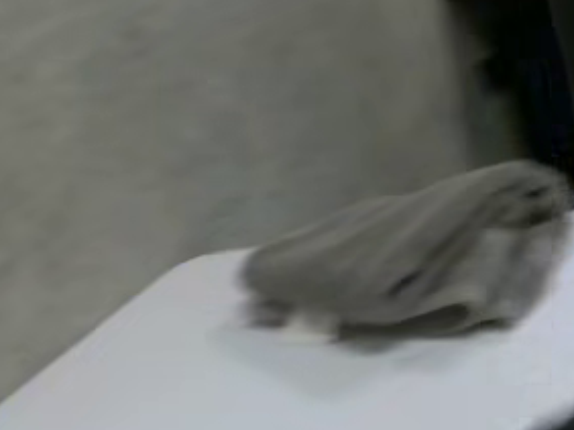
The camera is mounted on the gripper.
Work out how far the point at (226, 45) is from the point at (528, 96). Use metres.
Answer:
1.047 m
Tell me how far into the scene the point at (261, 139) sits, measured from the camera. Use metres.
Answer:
1.093 m
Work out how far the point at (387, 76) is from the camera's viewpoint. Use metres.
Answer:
1.400 m
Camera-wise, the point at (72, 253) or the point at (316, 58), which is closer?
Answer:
The point at (72, 253)
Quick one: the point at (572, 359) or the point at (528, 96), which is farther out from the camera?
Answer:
The point at (528, 96)
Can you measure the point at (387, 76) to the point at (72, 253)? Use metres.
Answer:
0.762 m
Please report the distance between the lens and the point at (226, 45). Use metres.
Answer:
1.050 m
